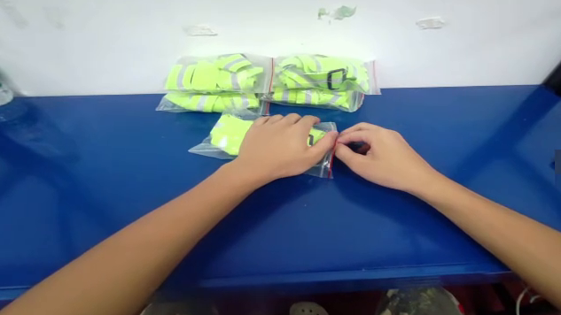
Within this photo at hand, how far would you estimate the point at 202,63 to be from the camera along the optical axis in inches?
16.54

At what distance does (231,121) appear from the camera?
378 millimetres

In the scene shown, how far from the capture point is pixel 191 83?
40.2 centimetres

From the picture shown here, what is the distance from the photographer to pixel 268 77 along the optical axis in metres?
0.414

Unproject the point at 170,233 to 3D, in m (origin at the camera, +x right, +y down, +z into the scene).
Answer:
(-0.087, 0.078, 0.240)

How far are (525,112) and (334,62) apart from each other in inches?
18.62

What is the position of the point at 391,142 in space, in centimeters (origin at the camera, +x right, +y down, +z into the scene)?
(11.7, -2.2, 28.8)

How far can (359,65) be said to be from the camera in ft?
1.431

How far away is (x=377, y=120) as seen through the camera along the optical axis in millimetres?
550

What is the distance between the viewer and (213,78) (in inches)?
15.93

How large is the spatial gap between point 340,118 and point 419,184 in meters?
0.236

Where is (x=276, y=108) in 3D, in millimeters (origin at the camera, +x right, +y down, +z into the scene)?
(-7, -113, 470)

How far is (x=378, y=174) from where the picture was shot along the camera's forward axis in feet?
0.941

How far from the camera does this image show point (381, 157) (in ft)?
0.933
